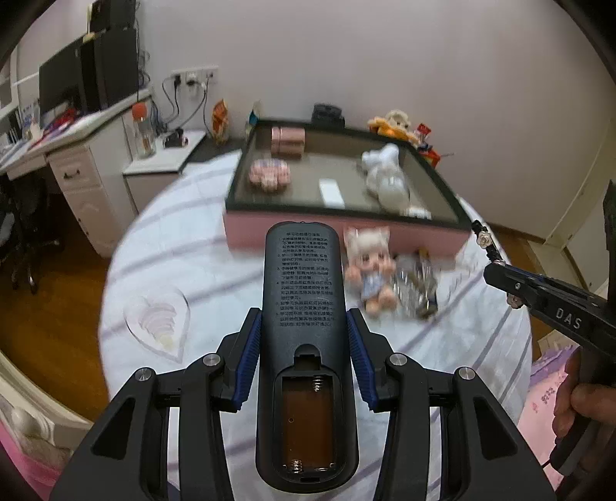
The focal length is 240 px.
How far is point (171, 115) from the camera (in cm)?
94.2
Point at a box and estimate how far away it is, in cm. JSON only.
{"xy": [332, 153], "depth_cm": 39.0}
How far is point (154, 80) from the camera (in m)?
0.78
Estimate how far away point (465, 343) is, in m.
0.19
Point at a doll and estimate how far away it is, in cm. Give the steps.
Location: (370, 268)
Endpoints: (367, 229), (372, 316)
Span in the image = sqrt((372 - 367)^2 + (316 - 229)^2) = 87 px
Physical span: about 8.0 cm
Distance = focal length * physical span / span in the image = 240 * 8.0 / 87 = 22.1 cm
